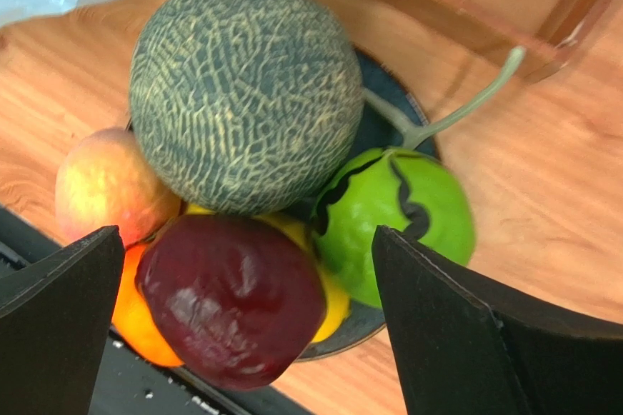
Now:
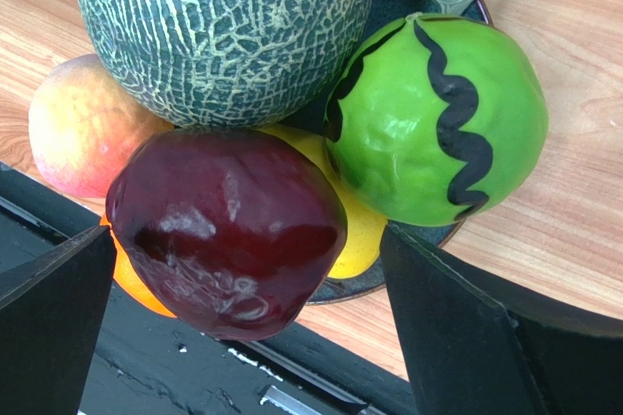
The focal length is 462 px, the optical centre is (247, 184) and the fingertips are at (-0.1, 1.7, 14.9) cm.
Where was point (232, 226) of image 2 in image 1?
[246, 298]
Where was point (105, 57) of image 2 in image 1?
[148, 147]
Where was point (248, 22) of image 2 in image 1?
[275, 146]
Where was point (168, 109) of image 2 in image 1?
[195, 195]
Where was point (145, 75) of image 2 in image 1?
[185, 169]
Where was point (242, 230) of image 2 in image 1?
[253, 302]
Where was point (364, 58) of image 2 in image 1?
[350, 177]
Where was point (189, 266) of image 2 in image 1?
[208, 327]
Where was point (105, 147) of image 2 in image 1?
[127, 213]
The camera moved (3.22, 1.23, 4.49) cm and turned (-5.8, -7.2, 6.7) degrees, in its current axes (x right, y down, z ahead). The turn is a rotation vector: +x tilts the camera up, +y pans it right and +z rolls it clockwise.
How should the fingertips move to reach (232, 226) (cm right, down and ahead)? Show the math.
Same point in image 1: (246, 298)
Lens distortion: small
Without the rotation = (246, 298) rotated by (5.8, 7.2, -6.7) degrees = (314, 246)
Disparity in x = 314 − 232 = 82 px
Pixels from centre = 314 − 247 = 67 px
Depth = (focal length × move right − pixels from centre × move ahead) ÷ disparity = (462 × 3.22 − 67 × 4.49) ÷ 82 = (1487.64 − 300.83) ÷ 82 = 1186.81 ÷ 82 = 14.5 cm
Right of the camera = (x − centre x) × depth ÷ focal length = (232 − 247) × 14.5 ÷ 462 = -0.5 cm
Down from the camera = (y − centre y) × depth ÷ focal length = (226 − 184) × 14.5 ÷ 462 = 1.3 cm
From the fingertips = (right, down, depth) − fingertips = (-0.5, 1.3, 14.5) − (-0.1, 1.7, 14.9) = (-0.4, -0.4, -0.4) cm
Between the fingers? yes
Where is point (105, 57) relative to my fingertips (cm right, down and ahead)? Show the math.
Same point in image 1: (148, 147)
Lens distortion: small
Without the rotation = (148, 147) rotated by (5.8, 7.2, -6.7) degrees = (200, 109)
Disparity in x = 200 − 105 = 95 px
Pixels from centre = 200 − 247 = -47 px
Depth = (focal length × move right − pixels from centre × move ahead) ÷ disparity = (462 × 3.22 − (-47) × 4.49) ÷ 95 = (1487.64 − (-211.03)) ÷ 95 = 1698.67 ÷ 95 = 17.9 cm
Right of the camera = (x − centre x) × depth ÷ focal length = (105 − 247) × 17.9 ÷ 462 = -5.5 cm
Down from the camera = (y − centre y) × depth ÷ focal length = (57 − 184) × 17.9 ÷ 462 = -4.9 cm
From the fingertips = (right, down, depth) − fingertips = (-5.5, -4.9, 17.9) − (-0.1, 1.7, 14.9) = (-5.4, -6.6, 3.0) cm
Between the fingers? no
